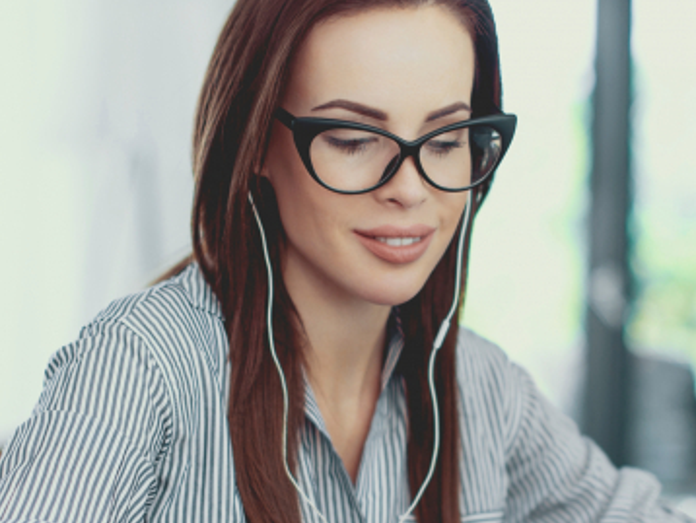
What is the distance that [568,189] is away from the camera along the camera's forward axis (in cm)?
478

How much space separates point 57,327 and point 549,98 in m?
1.89

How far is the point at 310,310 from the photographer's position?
1.24m

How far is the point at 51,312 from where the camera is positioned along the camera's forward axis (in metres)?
5.31

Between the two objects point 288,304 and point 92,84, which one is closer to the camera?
point 288,304

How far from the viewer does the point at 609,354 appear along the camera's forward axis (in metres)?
4.64

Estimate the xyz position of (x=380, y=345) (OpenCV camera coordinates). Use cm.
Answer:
(3, 7, 130)

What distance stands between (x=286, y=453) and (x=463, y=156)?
0.88ft

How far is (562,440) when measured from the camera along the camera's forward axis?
135 centimetres

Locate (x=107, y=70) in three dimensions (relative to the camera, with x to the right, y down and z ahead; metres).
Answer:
(-0.83, -0.65, 5.28)

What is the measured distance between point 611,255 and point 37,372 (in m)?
2.08

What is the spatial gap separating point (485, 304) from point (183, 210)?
1175mm

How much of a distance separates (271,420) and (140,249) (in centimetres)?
409

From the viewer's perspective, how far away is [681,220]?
453 centimetres

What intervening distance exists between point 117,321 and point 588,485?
48 centimetres

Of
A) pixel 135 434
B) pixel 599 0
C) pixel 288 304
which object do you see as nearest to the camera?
pixel 135 434

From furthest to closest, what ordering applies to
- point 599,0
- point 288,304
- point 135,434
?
point 599,0 → point 288,304 → point 135,434

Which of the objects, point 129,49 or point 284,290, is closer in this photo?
point 284,290

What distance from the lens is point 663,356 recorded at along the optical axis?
14.9ft

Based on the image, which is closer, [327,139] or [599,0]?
[327,139]

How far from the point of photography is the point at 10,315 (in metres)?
5.23

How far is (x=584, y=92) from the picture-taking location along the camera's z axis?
4.75 metres

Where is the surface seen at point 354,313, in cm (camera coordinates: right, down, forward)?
(1, 4, 124)
